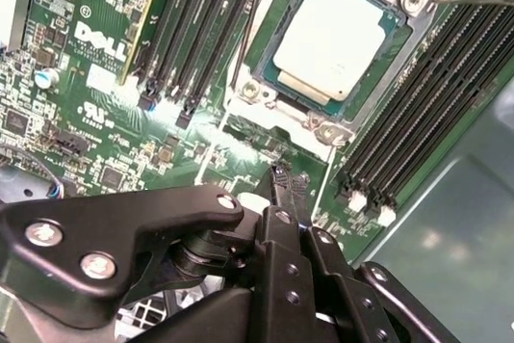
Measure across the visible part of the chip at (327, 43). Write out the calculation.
Actual size ≈ 4.3 cm
Endpoints: (290, 22), (368, 67)
Size in the image = √((368 − 290)² + (67 − 22)²) = 90 px
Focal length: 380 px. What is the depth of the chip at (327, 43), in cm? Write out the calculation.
Distance from the camera = focal length × actual size / size in the image = 380 × 4.3 / 90 = 18.2 cm
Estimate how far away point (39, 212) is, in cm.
7.5
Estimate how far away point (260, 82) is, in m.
0.193
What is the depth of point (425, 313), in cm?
11.3
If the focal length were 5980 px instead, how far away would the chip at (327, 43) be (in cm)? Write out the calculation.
Distance from the camera = focal length × actual size / size in the image = 5980 × 4.3 / 90 = 285.7 cm
